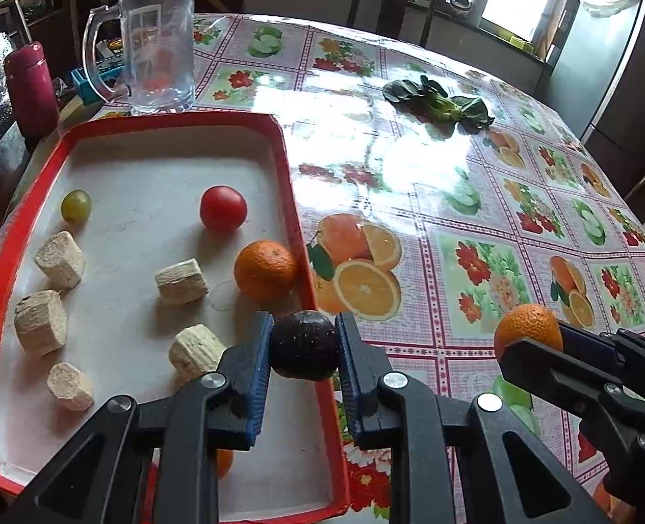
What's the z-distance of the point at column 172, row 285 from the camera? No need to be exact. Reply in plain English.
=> I'd estimate 6 inches.
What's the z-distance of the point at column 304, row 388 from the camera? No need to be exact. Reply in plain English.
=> I'd estimate 6 inches.
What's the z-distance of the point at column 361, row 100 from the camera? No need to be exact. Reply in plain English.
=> I'd estimate 15 inches.
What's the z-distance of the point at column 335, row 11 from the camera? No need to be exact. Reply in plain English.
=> I'd estimate 46 inches.
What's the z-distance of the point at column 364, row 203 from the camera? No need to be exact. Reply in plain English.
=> I'd estimate 10 inches.
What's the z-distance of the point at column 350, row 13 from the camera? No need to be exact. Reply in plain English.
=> I'd estimate 44 inches.
